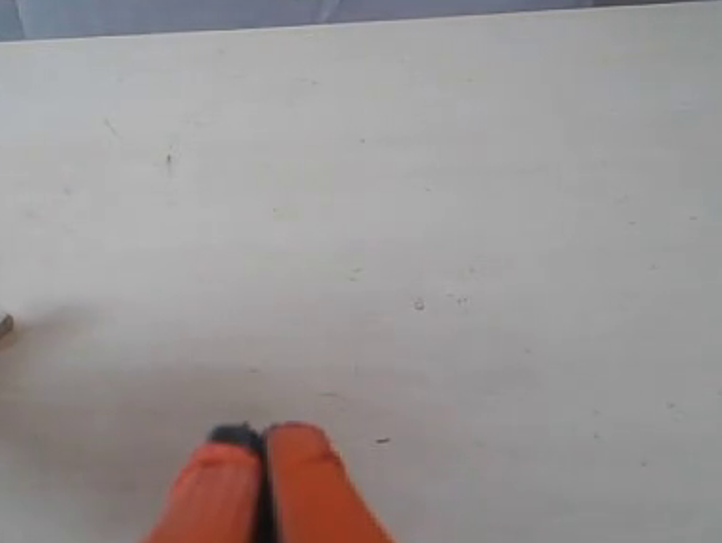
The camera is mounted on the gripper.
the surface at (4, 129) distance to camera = 55.5 centimetres
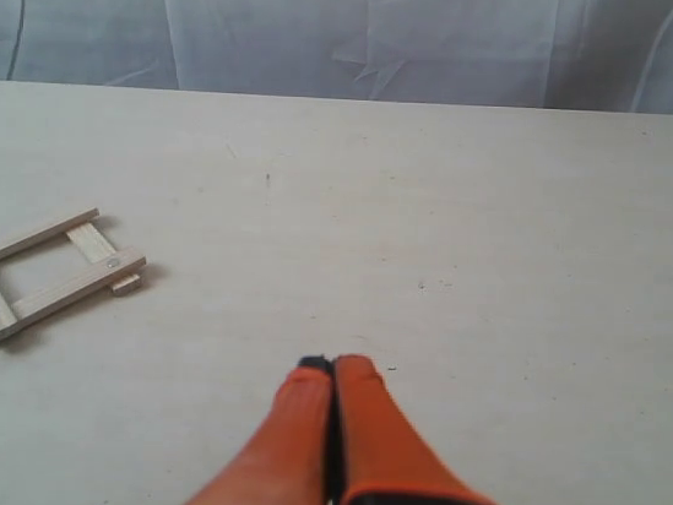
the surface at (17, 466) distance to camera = 29.6 centimetres
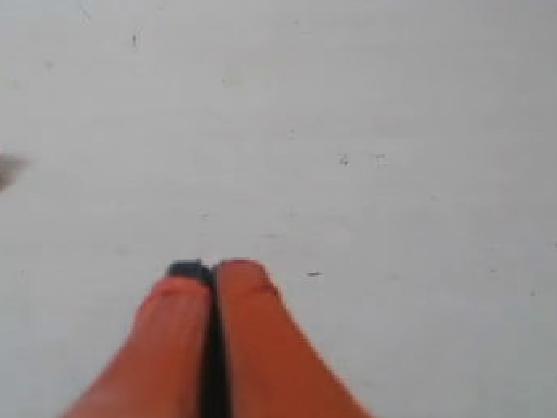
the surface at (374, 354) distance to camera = 32.6 centimetres
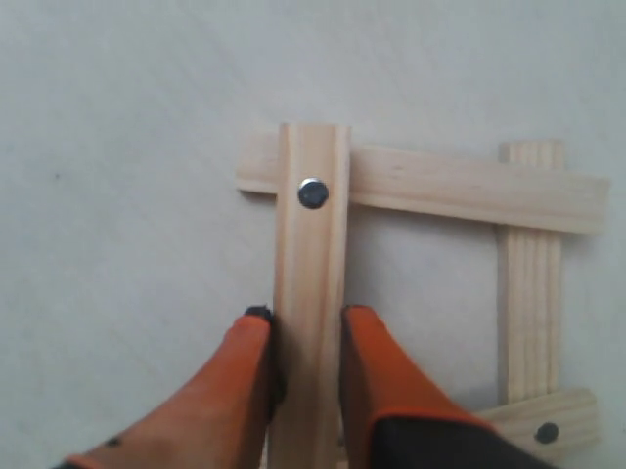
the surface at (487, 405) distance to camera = 16.5 centimetres
